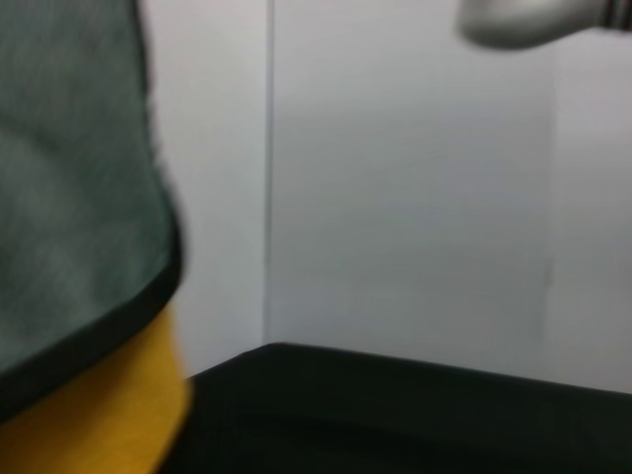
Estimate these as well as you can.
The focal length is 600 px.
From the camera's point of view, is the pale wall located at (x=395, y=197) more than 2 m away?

Nope

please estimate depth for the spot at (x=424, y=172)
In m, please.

0.787 m

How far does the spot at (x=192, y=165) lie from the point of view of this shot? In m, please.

0.689 m

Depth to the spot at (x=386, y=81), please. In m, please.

0.804 m

